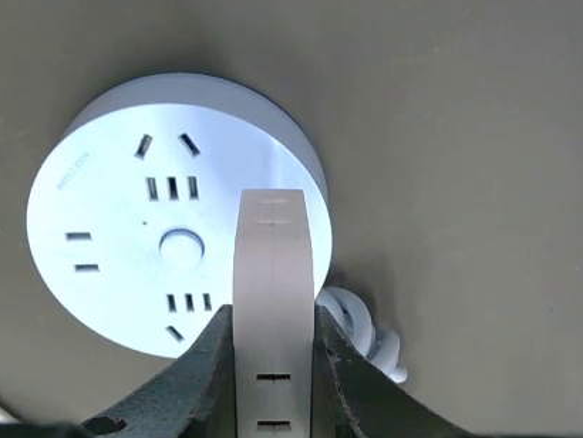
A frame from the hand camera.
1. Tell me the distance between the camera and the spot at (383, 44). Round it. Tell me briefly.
I'd estimate 7in.
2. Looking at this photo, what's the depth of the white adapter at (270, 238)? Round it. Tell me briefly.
It's roughly 5in from the lens.
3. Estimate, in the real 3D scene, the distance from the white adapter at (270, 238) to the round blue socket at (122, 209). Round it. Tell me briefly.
Roughly 3in in a straight line.
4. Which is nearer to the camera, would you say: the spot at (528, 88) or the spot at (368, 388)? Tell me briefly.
The spot at (368, 388), I think.
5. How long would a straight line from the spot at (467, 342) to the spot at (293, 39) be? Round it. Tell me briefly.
6in
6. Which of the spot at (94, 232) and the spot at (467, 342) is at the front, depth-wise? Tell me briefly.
That would be the spot at (94, 232).
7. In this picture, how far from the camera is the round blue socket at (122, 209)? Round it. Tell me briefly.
I'd say 7in.
